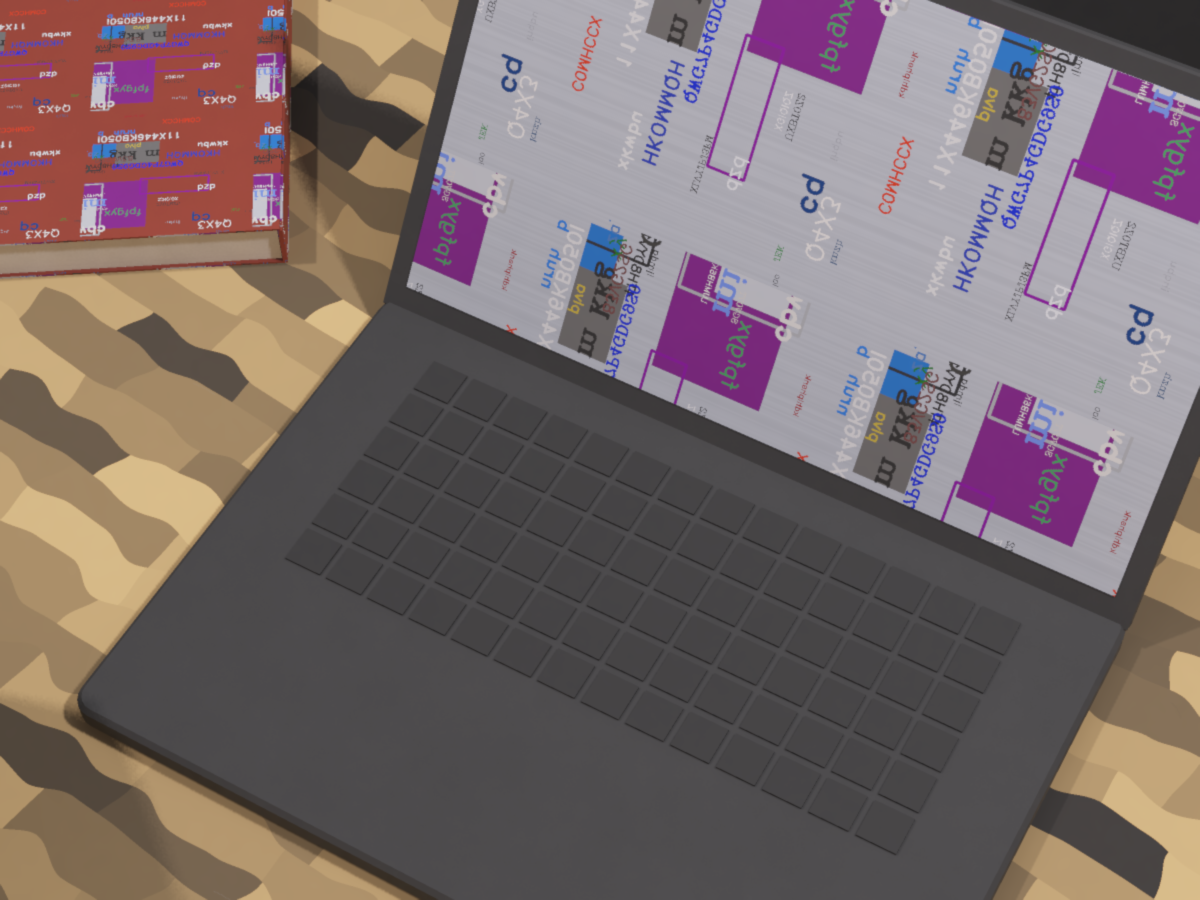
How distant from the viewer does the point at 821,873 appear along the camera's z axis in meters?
0.870

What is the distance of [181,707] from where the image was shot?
0.913m

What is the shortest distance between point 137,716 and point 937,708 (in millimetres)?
299

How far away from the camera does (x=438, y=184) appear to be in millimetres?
1001

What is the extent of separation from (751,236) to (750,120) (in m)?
0.045

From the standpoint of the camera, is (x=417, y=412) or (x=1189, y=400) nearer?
(x=1189, y=400)

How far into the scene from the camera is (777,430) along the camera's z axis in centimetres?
96.6

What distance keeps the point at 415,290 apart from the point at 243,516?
0.126 m

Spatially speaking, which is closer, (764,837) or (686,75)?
(764,837)

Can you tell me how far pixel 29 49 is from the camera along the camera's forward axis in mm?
1102

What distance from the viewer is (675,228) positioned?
962 mm

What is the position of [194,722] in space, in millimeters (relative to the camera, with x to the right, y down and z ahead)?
(-152, 102, 909)

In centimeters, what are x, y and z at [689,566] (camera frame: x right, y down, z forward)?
(3.5, 4.5, 94.6)

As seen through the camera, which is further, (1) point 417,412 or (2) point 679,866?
(1) point 417,412

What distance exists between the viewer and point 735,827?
2.889 ft

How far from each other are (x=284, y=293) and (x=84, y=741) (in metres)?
0.226

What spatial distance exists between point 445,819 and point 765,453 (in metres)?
0.201

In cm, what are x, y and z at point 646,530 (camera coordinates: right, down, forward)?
(1.8, 3.2, 95.6)

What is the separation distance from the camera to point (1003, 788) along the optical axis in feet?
2.915

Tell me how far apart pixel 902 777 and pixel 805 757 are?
0.036 meters

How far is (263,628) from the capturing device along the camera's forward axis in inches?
36.73
